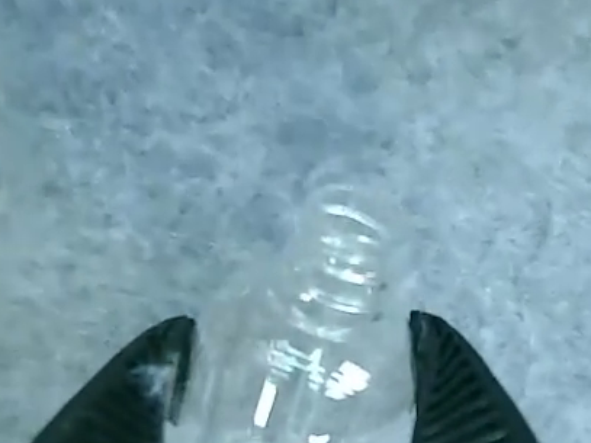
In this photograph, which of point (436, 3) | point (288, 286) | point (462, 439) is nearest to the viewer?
point (462, 439)

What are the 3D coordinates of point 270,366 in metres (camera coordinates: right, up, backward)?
(-0.006, -0.035, -0.158)

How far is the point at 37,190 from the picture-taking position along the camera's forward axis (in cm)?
15.0

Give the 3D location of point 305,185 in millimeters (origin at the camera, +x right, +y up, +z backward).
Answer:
(2, 8, -148)

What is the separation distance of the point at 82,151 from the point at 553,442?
0.139 meters

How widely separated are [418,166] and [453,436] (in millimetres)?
69

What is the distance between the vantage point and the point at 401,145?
0.145 metres

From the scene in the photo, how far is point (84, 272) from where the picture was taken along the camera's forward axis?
0.514ft

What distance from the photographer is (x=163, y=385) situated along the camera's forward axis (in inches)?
4.10

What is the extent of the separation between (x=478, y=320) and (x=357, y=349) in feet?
0.102

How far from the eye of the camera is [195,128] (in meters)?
0.144

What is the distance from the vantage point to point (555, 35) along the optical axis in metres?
0.136

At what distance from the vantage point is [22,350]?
16.4 cm

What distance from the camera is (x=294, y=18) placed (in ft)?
0.446

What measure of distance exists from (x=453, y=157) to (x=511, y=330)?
0.047 metres

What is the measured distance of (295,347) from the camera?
155mm

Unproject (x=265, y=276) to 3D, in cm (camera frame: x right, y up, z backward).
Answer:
(-0.7, -1.3, -15.6)

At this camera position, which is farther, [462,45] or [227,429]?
[227,429]

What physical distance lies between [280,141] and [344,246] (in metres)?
0.029

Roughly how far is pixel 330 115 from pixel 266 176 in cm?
2.0

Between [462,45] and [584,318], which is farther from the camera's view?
[584,318]

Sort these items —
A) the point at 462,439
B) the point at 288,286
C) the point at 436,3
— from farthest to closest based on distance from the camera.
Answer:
the point at 288,286, the point at 436,3, the point at 462,439
